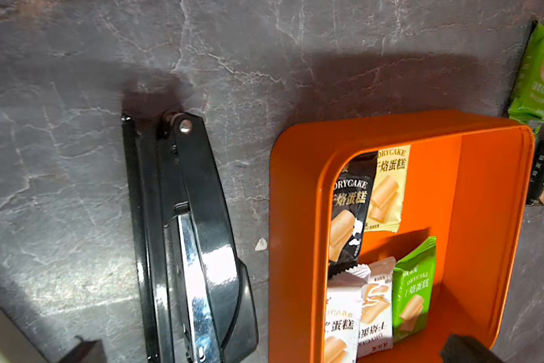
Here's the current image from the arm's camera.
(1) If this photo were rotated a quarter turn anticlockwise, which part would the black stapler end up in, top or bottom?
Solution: Bottom
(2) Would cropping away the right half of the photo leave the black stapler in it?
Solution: Yes
